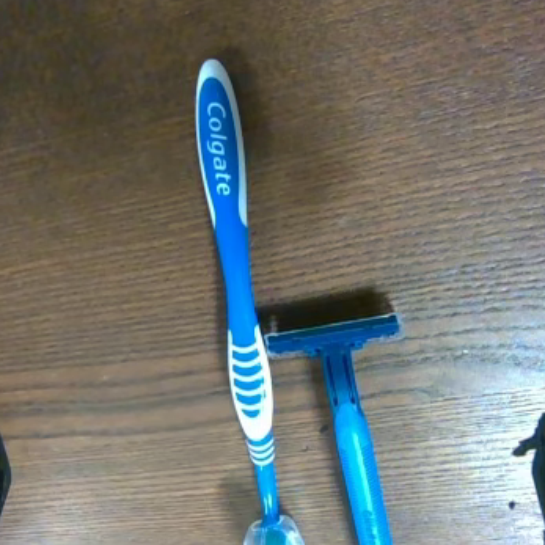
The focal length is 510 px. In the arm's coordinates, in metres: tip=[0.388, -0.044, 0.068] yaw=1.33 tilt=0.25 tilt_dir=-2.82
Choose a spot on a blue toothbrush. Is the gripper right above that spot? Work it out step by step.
Blue toothbrush: at (241, 332)
Spot straight below the gripper: (279, 333)
Offset right in the image ≈ -0.012 m
Offset up in the image ≈ 0.001 m
Image right, in the arm's axes = (cos(yaw), sin(yaw)) = (cos(1.33), sin(1.33)) = (0.238, 0.971)
Image up, in the arm's axes = (-sin(yaw), cos(yaw)) = (-0.971, 0.238)
Move = offset right × image right + offset up × image up = -0.012 × (0.238, 0.971) + 0.001 × (-0.971, 0.238) = (-0.004, -0.011) m
New position = tip + move = (0.388, -0.044) + (-0.004, -0.011) = (0.384, -0.055) m
Distance to move = √((-0.004)² + (-0.011)²) = 0.012 m
Lined up (within 0.02 m)? 0.012 < 0.02, so yes
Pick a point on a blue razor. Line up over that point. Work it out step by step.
Blue razor: at (341, 380)
Spot straight below the gripper: (279, 333)
Offset right in the image ≈ 0.019 m
Offset up in the image ≈ -0.012 m
Image right, in the arm's axes = (cos(yaw), sin(yaw)) = (cos(1.33), sin(1.33)) = (0.238, 0.971)
Image up, in the arm's axes = (-sin(yaw), cos(yaw)) = (-0.971, 0.238)
Move = offset right × image right + offset up × image up = 0.019 × (0.238, 0.971) + (-0.012) × (-0.971, 0.238) = (0.016, 0.016) m
New position = tip + move = (0.388, -0.044) + (0.016, 0.016) = (0.404, -0.028) m
Distance to move = √(0.016² + 0.016²) = 0.023 m
Already lined up (within 0.02 m)? 0.023 ≥ 0.02, so no
